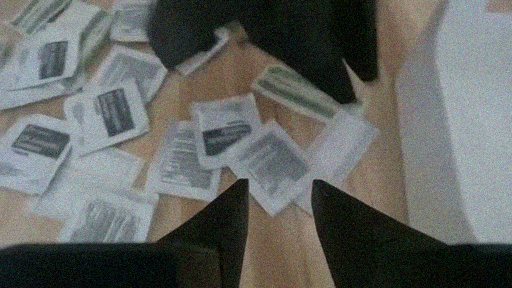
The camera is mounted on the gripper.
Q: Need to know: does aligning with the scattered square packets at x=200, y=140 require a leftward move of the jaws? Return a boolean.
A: true
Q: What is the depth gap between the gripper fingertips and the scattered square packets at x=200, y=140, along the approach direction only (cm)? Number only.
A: 8.2
